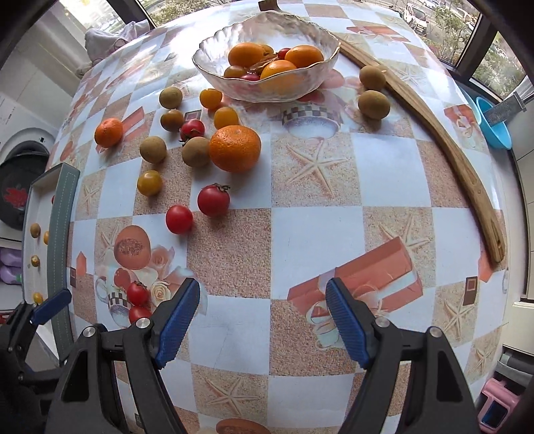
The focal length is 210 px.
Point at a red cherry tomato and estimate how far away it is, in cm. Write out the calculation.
Pixel: (179, 219)
Edge pixels: (179, 204), (179, 234)
Apparent span = 234 - 204 = 30 px
True span ≈ 2.2 cm
Distance from the camera = focal length × true span / apparent span = 210 × 2.2 / 30 = 15.4 cm
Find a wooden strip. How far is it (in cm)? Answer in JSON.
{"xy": [395, 91], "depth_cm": 13.2}
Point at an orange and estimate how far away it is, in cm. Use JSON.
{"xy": [234, 145], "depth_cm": 12.6}
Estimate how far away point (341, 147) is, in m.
0.145
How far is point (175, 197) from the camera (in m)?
0.163
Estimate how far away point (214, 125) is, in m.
0.157
